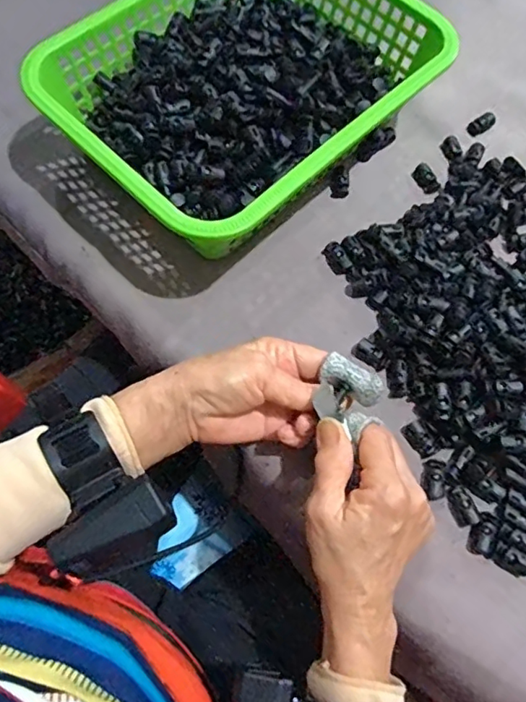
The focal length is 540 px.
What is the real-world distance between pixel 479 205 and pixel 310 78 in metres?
0.17

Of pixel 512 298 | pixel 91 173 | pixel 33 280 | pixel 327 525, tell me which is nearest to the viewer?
pixel 327 525

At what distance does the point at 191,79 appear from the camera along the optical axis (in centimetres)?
43.0

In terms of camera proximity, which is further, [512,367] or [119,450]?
[512,367]

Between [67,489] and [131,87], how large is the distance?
31.8 cm

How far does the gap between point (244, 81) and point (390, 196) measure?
0.499 feet

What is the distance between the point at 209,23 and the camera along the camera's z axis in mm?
450

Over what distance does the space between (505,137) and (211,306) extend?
31.7 cm

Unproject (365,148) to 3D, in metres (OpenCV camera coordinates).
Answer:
(0.091, -0.180, 0.487)

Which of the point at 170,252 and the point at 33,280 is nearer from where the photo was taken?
the point at 170,252

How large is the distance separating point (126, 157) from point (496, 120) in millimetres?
341

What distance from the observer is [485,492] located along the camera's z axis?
0.37 metres

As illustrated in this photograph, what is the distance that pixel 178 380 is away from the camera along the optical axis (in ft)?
1.11

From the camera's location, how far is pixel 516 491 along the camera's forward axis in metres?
0.37

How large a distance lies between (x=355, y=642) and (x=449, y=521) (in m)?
0.11

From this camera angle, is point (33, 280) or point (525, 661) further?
point (33, 280)

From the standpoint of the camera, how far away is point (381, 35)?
483mm

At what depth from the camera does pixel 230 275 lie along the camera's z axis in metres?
0.43

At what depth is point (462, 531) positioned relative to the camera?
0.37 m

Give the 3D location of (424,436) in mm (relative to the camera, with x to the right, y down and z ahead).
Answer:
(116, 62, 385)

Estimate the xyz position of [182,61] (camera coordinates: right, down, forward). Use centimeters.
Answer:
(-6.4, -22.8, 43.4)

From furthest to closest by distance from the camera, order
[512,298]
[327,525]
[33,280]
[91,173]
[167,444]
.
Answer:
[33,280] > [91,173] > [512,298] > [167,444] > [327,525]

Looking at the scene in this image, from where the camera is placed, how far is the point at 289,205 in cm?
45.8
